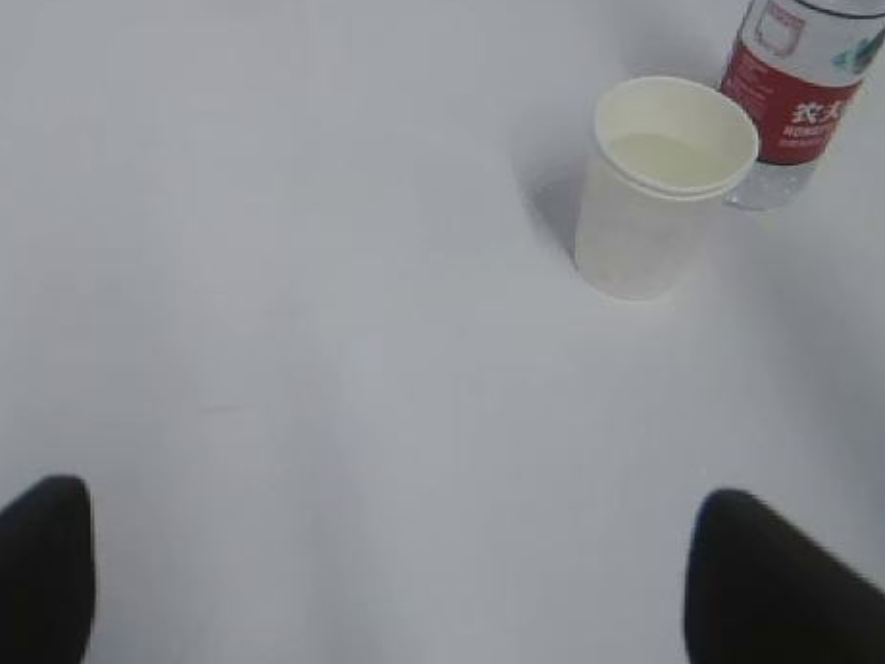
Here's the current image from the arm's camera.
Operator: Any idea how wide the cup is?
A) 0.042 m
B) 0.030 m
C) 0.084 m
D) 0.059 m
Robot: D)
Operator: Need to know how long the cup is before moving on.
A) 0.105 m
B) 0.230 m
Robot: A)
